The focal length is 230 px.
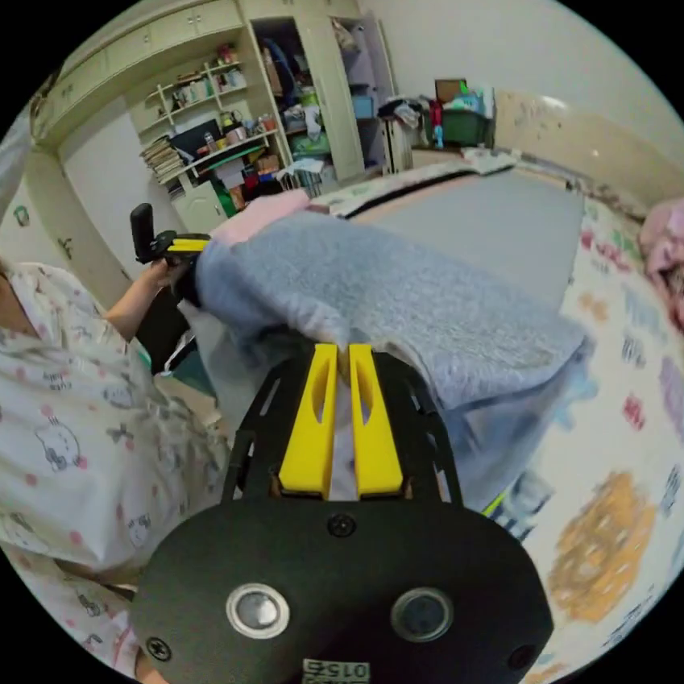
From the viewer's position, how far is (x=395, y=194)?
25.14 inches

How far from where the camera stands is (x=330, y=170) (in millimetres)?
2185

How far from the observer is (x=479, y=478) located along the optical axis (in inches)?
6.29

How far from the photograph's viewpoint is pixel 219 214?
190.5 cm

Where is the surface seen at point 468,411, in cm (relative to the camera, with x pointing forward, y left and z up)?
(19.7, -12.5, -6.7)

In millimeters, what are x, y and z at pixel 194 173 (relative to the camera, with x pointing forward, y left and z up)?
(1523, 1366, 1574)

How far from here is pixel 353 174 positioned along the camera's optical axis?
7.551 feet

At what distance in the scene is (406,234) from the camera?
1.431 ft

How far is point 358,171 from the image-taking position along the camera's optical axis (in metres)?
2.308

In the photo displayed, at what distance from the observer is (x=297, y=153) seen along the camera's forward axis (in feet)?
6.274

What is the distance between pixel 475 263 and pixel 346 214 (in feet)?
1.312

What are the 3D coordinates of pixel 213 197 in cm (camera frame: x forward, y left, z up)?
(176.6, 124.0, 140.6)

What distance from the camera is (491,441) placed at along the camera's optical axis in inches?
6.90
